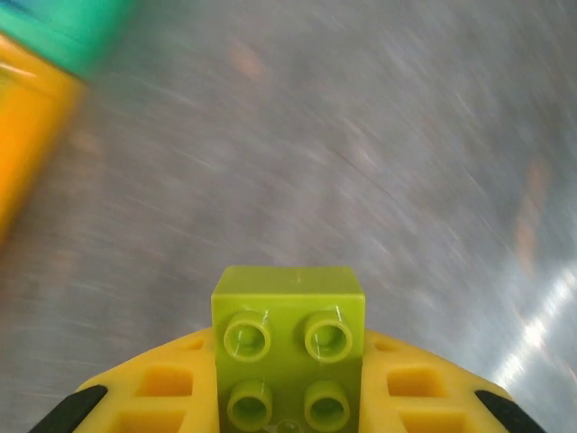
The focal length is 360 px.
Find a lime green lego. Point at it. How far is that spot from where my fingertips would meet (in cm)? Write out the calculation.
Where the fingertips would meet: at (288, 348), depth ≈ 9.4 cm
Lime green lego: at (289, 324), depth ≈ 6.9 cm
Forward = object depth - fingertip depth = 6.9 - 9.4 = -2.5 cm
Right of the fingertips ≈ 0.0 cm
Down from the fingertips ≈ -1.4 cm
Straight-line distance = √(forward² + right² + down²) = √((-2.5)² + 0.0² + (-1.4)²) = 2.9 cm
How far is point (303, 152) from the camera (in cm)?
19.8
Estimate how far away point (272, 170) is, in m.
0.200
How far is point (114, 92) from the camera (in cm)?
22.2
